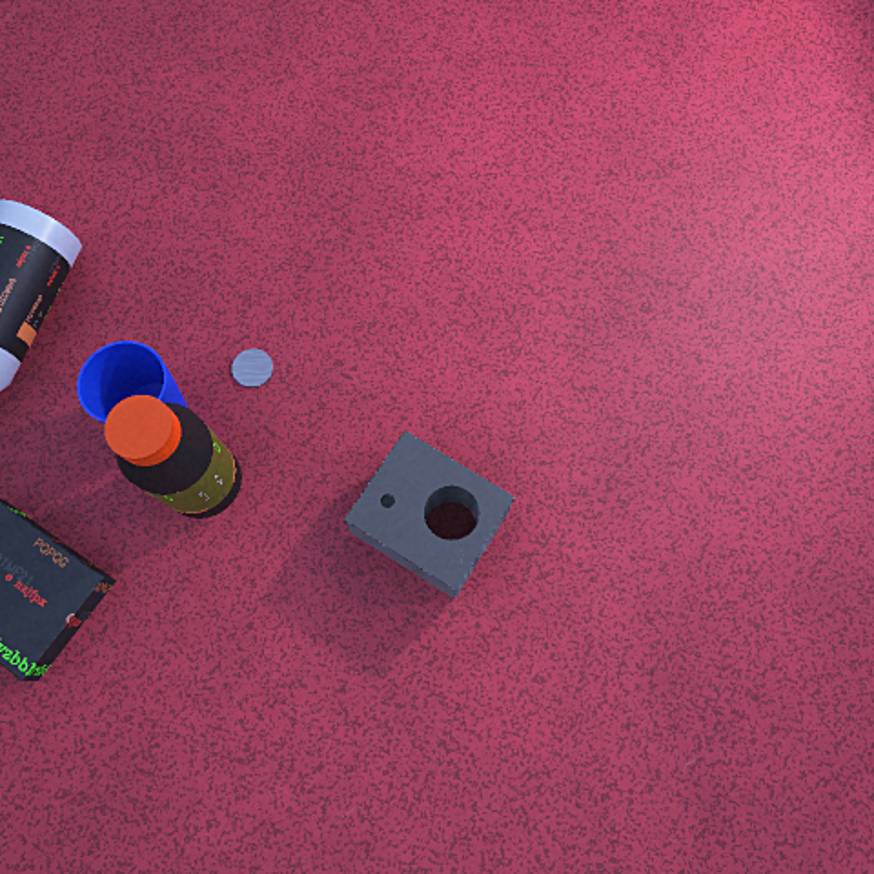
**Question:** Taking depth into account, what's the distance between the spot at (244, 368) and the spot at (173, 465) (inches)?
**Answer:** about 4.4 in

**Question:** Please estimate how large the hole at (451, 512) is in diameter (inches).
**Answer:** about 1.1 in

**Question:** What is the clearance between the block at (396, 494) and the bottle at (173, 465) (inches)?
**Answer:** about 2.7 in

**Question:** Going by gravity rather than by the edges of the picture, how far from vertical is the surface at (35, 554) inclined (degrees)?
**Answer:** about 90 deg

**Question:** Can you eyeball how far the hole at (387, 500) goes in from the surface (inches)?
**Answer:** about 0.2 in

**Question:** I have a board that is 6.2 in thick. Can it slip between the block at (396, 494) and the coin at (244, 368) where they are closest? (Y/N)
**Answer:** N

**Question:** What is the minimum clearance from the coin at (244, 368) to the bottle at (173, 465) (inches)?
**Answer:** about 1.5 in

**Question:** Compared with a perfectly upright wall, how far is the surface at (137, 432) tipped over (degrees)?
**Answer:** about 90 deg

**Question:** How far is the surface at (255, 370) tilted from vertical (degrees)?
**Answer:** about 90 deg

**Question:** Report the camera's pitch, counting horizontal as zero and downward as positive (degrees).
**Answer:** about 73 deg

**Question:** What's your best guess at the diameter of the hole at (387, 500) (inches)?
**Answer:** about 0.3 in

